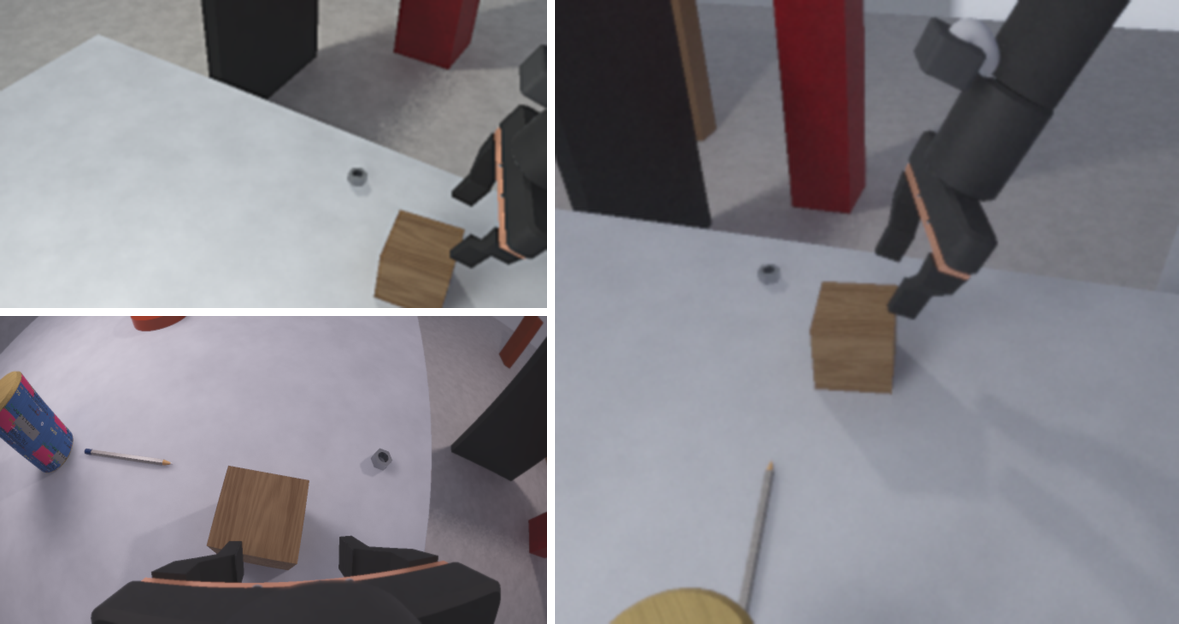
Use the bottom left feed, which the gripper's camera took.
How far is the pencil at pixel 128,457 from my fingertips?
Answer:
20.1 centimeters
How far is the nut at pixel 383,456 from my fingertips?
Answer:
16.6 centimeters
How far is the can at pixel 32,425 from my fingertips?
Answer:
28.1 centimeters
